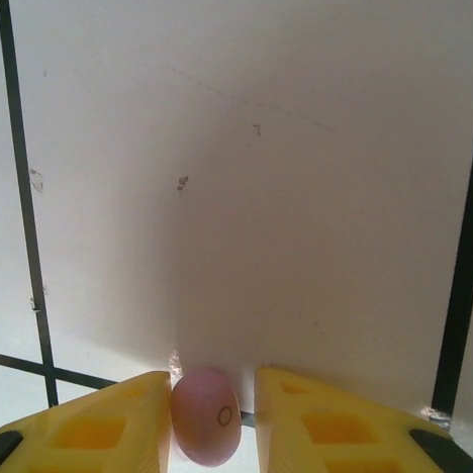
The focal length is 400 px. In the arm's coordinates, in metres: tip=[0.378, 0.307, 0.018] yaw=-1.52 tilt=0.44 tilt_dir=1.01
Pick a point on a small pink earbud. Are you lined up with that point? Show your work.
Small pink earbud: at (206, 418)
Spot straight below the gripper: (212, 390)
Error right in the picture ≈ 0.001 m
Error up in the picture ≈ -0.003 m
Picture right, in the arm's axes = (cos(yaw), sin(yaw)) = (cos(-1.52), sin(-1.52)) = (0.051, -0.999)
Picture up, in the arm's axes = (-sin(yaw), cos(yaw)) = (0.999, 0.051)
Move = error right * picture right + error up * picture up = 0.001 * (0.051, -0.999) + (-0.003) * (0.999, 0.051) = (-0.003, -0.001) m
New position = tip + move = (0.378, 0.307) + (-0.003, -0.001) = (0.375, 0.306) m
Distance to move = sqrt((-0.003)^2 + (-0.001)^2) = 0.003 m
Lined up (within 0.02 m)? 0.003 < 0.02, so yes
